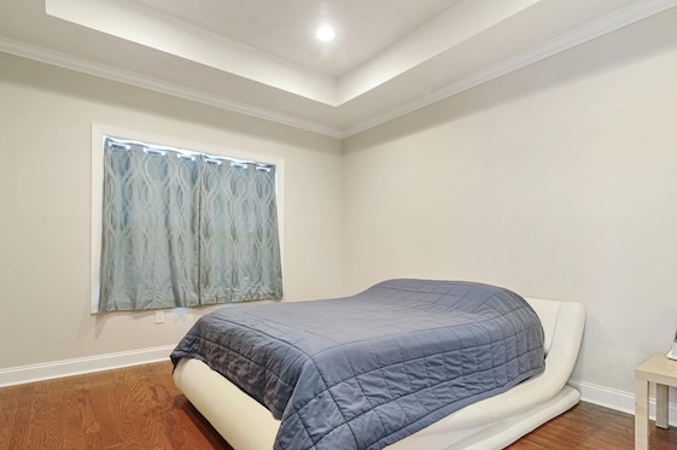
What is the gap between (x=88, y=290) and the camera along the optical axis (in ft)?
9.54

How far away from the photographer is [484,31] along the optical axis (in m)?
2.58

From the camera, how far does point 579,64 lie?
2.61 metres

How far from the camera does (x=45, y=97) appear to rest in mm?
2805

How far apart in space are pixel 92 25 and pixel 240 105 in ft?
4.86

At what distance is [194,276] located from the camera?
11.3 feet

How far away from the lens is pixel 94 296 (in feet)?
9.61

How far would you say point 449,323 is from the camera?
6.50 feet

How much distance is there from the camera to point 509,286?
291 centimetres

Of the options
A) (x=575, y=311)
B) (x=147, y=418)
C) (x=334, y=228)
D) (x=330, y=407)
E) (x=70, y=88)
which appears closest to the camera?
(x=330, y=407)

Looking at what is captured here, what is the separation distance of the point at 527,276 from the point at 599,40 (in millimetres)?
1721

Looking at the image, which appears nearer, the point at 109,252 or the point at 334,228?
the point at 109,252

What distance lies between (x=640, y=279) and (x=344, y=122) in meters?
3.21

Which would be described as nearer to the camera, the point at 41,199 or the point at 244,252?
the point at 41,199

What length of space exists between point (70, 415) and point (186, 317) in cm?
136

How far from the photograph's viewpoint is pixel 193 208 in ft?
11.4

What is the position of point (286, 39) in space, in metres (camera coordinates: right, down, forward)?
(-0.46, -1.62, 3.14)

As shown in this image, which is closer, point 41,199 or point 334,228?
point 41,199

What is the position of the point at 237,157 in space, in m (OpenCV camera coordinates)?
(-1.08, -0.72, 3.79)

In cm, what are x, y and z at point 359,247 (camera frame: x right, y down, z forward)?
(25, 28, 439)

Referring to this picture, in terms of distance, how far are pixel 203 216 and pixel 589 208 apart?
3.23 metres

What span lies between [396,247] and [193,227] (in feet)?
6.92

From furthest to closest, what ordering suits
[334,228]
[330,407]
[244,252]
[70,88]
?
[334,228] → [244,252] → [70,88] → [330,407]
